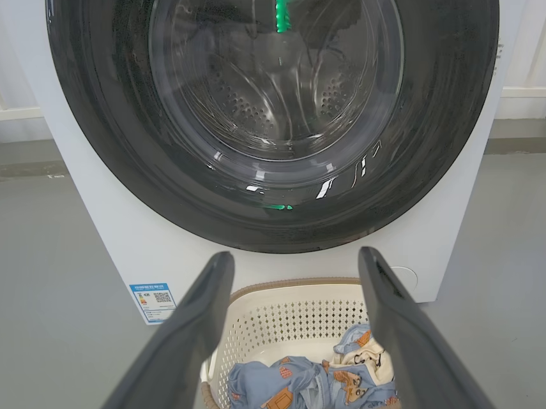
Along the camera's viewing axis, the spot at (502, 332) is 546 mm out.
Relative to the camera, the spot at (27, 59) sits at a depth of 363 mm.
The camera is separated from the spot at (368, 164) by 412 mm.
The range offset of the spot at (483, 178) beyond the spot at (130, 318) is 325 mm.
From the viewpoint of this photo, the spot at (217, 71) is 408 mm away.
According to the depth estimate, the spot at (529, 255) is 695 mm from the camera.
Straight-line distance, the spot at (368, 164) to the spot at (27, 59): 416 mm.
